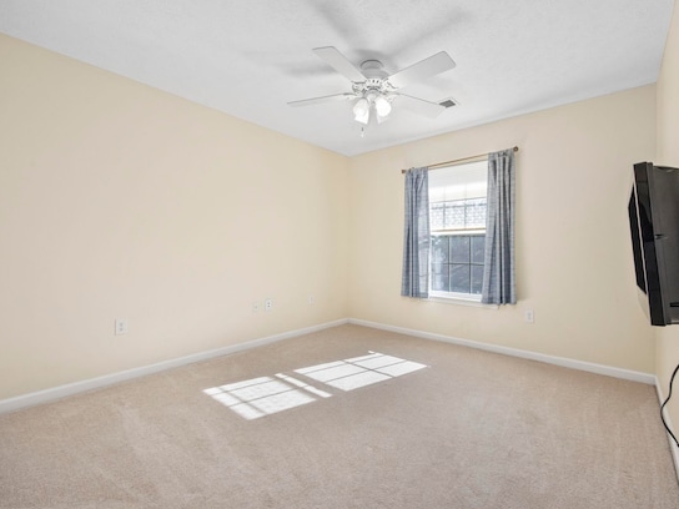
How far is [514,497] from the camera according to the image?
151 cm

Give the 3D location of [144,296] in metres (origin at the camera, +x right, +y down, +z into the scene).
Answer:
(-1.75, 0.38, 3.09)

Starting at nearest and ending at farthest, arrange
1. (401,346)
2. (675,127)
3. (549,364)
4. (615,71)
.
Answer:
1. (675,127)
2. (615,71)
3. (549,364)
4. (401,346)

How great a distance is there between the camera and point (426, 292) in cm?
419

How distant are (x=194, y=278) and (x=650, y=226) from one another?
347 cm

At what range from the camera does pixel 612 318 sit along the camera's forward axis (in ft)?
9.41

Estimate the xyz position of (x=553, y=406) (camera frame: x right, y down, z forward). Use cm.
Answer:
(158, 112, 236)

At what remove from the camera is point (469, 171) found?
12.6 ft

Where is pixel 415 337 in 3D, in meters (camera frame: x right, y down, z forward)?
(0.99, 1.08, 4.26)

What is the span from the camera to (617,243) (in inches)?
111

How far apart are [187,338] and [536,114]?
4.21 metres

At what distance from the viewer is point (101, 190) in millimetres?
2842

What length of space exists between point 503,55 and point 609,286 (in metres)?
2.21

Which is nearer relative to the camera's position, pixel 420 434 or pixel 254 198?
pixel 420 434

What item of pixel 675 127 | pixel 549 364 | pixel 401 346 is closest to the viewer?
pixel 675 127

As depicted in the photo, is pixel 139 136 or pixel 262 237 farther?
pixel 262 237

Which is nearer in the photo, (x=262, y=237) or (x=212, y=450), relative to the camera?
(x=212, y=450)

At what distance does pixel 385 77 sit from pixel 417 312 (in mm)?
2876

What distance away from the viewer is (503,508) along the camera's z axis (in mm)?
1447

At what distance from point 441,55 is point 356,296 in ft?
11.8

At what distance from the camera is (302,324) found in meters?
4.51

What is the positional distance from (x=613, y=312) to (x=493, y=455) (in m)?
2.01

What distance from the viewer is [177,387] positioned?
9.27ft
